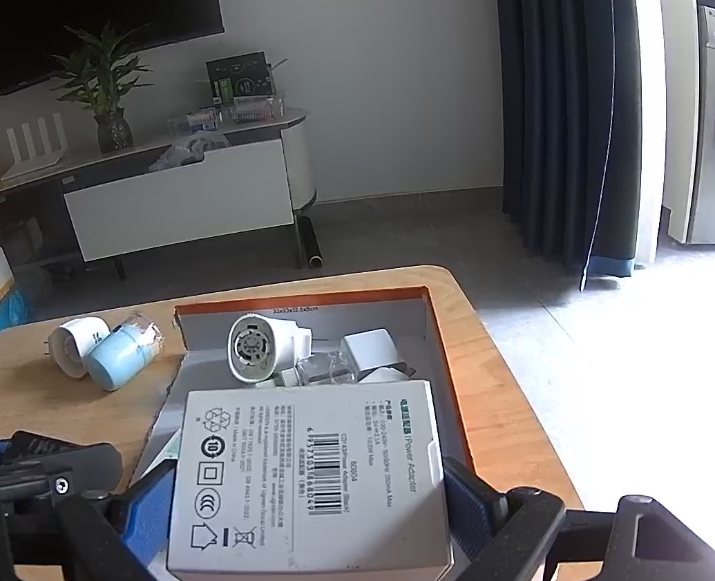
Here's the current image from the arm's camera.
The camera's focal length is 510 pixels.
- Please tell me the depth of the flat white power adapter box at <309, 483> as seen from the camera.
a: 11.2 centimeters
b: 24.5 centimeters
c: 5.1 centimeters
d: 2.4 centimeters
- a
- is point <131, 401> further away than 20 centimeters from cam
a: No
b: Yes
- b
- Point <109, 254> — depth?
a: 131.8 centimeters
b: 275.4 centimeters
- a
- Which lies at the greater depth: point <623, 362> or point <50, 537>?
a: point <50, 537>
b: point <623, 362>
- b
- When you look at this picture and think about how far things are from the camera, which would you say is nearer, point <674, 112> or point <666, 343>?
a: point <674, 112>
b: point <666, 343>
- b
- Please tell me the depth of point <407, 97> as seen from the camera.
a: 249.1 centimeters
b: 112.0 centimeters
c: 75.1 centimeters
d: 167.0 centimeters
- d
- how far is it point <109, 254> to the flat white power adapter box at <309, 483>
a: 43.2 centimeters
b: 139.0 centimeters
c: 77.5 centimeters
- b
